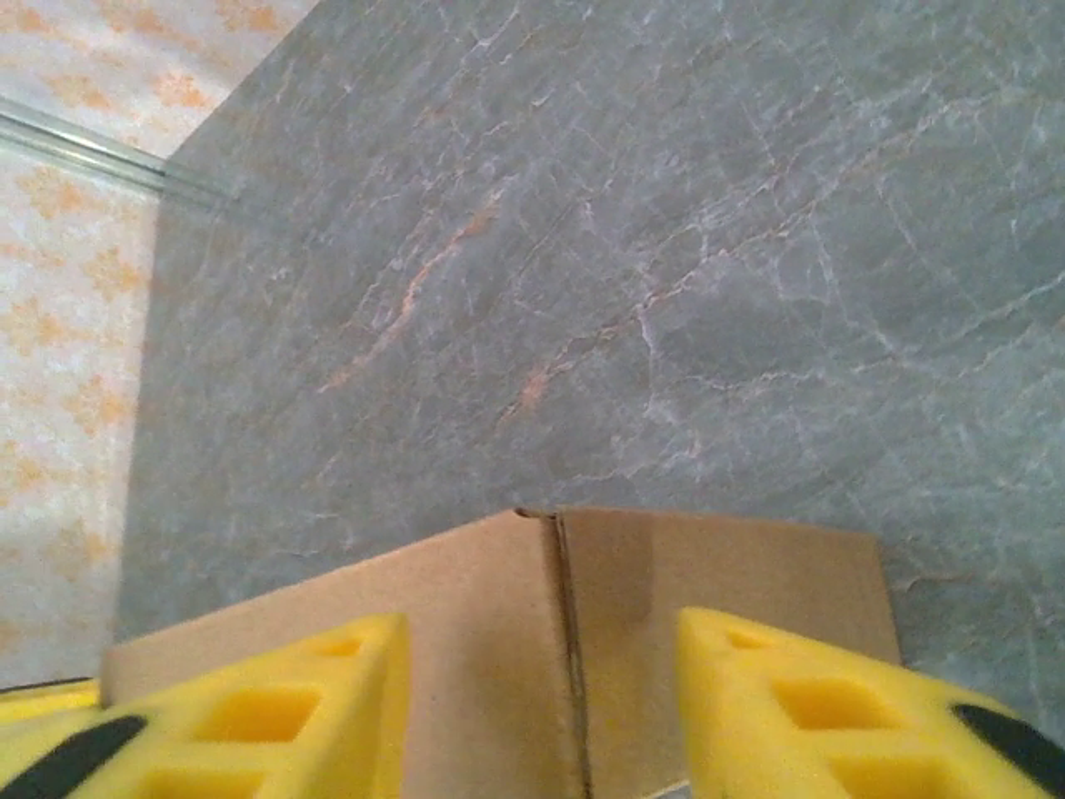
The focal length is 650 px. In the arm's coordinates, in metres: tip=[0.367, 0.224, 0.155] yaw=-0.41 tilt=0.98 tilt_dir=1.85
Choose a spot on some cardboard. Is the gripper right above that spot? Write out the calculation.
Cardboard: pixel (541, 615)
Spot straight below the gripper: (572, 634)
Error right in the picture ≈ -0.005 m
Error up in the picture ≈ 0.003 m
Picture right, in the arm's axes = (cos(yaw), sin(yaw)) = (cos(-0.41), sin(-0.41)) = (0.917, -0.399)
Picture up, in the arm's axes = (-sin(yaw), cos(yaw)) = (0.399, 0.917)
Move = error right * picture right + error up * picture up = -0.005 * (0.917, -0.399) + 0.003 * (0.399, 0.917) = (-0.003, 0.005) m
New position = tip + move = (0.367, 0.224) + (-0.003, 0.005) = (0.364, 0.229) m
Length of the move = sqrt((-0.003)^2 + 0.005^2) = 0.006 m
Lined up (within 0.02 m)? 0.006 < 0.02, so yes
